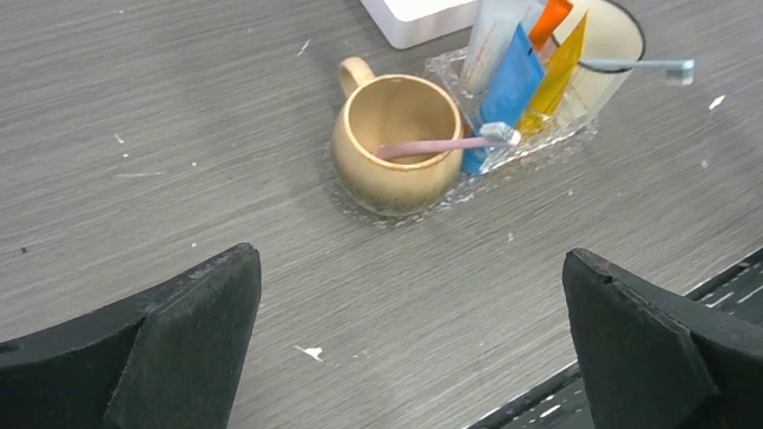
the tan mug seen at column 398, row 110 forward offset from the fingertips along the gripper's pointing direction:
24.1cm
sideways move to the tan mug seen at column 398, row 110:
1.3cm to the left
